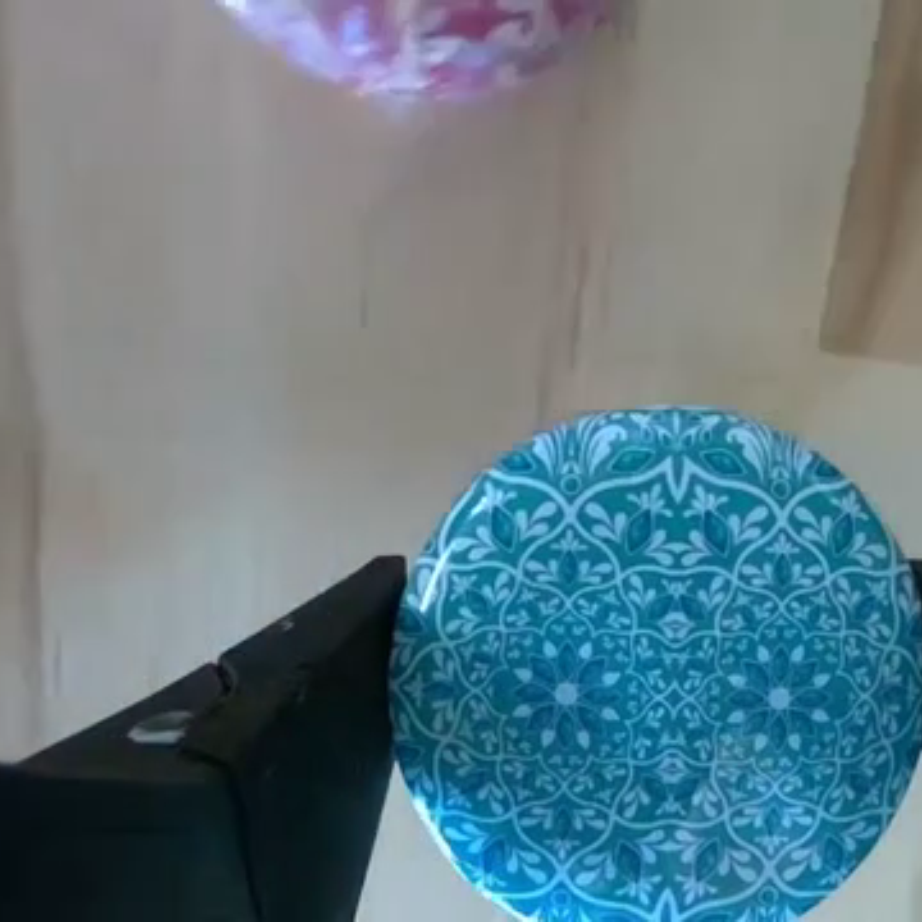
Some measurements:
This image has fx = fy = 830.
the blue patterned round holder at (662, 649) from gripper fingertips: 1 inch.
